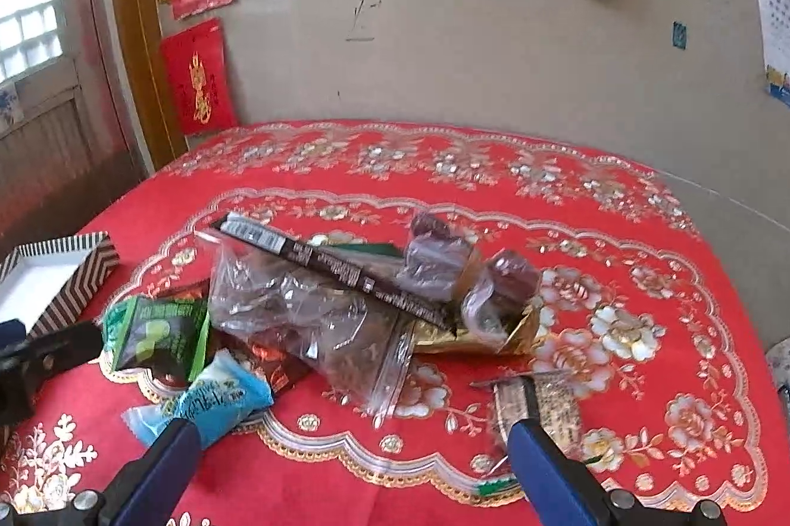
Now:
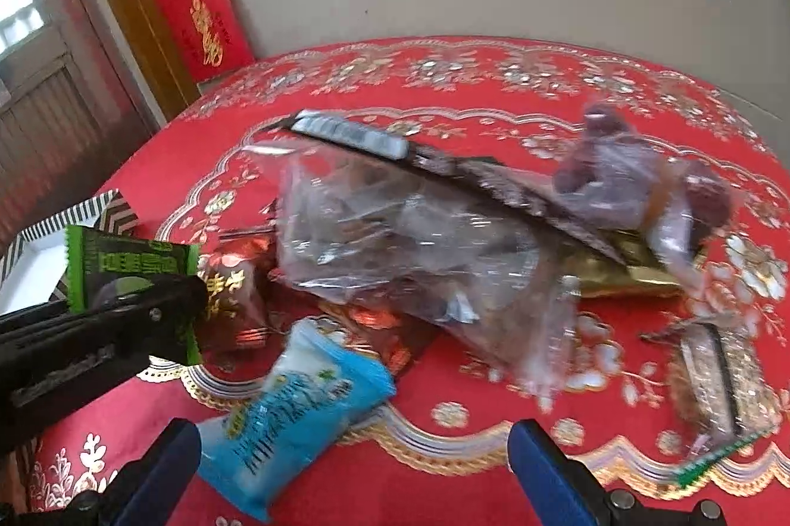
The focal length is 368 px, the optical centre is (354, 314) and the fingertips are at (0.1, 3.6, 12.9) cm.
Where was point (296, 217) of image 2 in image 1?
[220, 282]
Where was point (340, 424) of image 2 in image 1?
[235, 420]
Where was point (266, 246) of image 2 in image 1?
[201, 297]
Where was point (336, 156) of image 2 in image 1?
[244, 247]
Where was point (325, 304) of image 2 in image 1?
[236, 340]
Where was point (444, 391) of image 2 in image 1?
[308, 406]
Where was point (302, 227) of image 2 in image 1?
[223, 288]
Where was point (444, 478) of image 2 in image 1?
[297, 462]
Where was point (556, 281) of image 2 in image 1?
[395, 338]
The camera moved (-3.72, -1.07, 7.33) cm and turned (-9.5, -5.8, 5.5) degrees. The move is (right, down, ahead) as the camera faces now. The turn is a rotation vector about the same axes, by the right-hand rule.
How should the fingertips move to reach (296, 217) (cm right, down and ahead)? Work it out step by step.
Match in image 1: (220, 282)
Lens distortion: too large to triangulate
Depth ≈ 12.3 cm
Right of the camera ≈ -2.0 cm
Down from the camera ≈ -3.4 cm
Offset = (right, down, depth) − fingertips = (-2.0, -3.4, 12.3) − (0.1, 3.6, 12.9) = (-2.1, -7.0, -0.6) cm
Between the fingers? no
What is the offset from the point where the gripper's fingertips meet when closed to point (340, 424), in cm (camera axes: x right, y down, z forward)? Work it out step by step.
Match in image 1: (235, 420)
Lens distortion: too large to triangulate
Depth ≈ 13.0 cm
Right of the camera = (x − centre x) × depth ÷ focal length = (340 − 354) × 13.0 ÷ 368 = -0.5 cm
Down from the camera = (y − centre y) × depth ÷ focal length = (424 − 314) × 13.0 ÷ 368 = 3.9 cm
Offset = (right, down, depth) − fingertips = (-0.5, 3.9, 13.0) − (0.1, 3.6, 12.9) = (-0.6, 0.3, 0.1) cm
Between the fingers? yes
